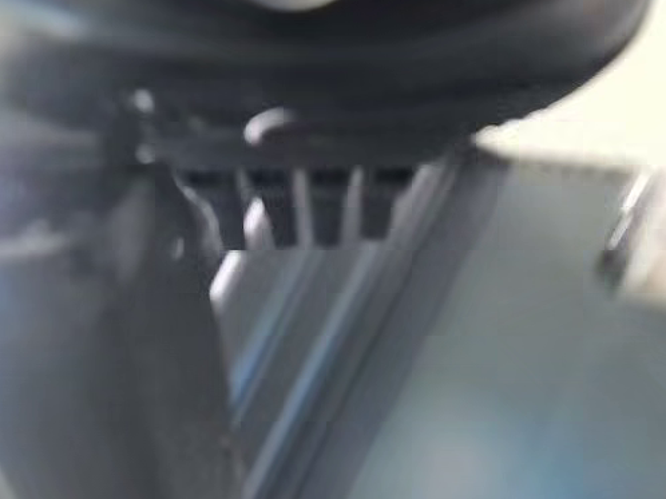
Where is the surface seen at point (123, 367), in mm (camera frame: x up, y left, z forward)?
(-21, 37, 72)

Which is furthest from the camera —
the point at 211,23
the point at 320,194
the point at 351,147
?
the point at 320,194

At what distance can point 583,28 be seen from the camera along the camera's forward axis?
5.4cm

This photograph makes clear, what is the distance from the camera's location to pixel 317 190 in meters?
0.10

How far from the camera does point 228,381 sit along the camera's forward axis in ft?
0.33

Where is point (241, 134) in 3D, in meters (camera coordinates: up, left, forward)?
(0.019, 0.015, 0.066)

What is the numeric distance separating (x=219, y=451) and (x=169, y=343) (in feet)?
0.12

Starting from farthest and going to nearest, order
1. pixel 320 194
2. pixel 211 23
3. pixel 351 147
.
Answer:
pixel 320 194
pixel 351 147
pixel 211 23

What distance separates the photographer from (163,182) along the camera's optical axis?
7.3cm

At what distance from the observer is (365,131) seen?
6.6cm

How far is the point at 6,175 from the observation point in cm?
6.3

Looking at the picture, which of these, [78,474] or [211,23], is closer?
[211,23]

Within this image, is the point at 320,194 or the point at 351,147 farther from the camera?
the point at 320,194

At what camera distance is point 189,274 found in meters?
0.08

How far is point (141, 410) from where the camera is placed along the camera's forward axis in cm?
7.7

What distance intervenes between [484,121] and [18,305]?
0.254ft

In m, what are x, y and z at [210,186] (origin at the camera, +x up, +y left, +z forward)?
(0.014, 0.028, 0.091)

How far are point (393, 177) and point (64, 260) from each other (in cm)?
6.9

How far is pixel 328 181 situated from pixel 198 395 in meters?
0.06

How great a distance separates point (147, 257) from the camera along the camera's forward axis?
0.233 ft

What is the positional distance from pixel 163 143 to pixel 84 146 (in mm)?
12

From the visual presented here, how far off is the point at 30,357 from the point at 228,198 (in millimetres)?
49
